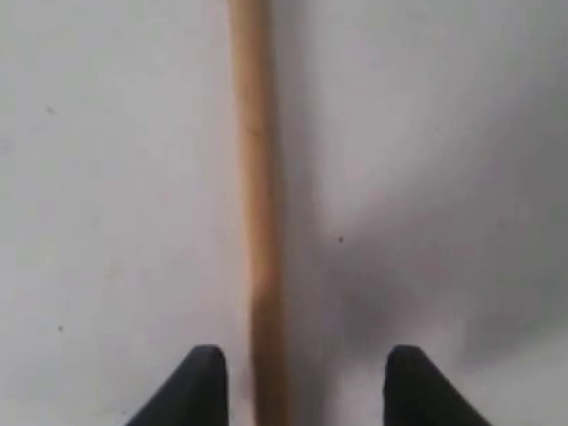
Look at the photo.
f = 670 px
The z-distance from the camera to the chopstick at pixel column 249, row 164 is 13.1 centimetres.
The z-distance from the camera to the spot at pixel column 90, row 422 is 13.0 centimetres.
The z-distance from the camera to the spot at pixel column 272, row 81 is 13.2 centimetres.
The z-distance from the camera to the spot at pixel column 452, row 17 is 13.4 centimetres.
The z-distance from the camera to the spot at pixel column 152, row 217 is 13.1 centimetres.
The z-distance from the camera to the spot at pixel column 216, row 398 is 12.2 centimetres.
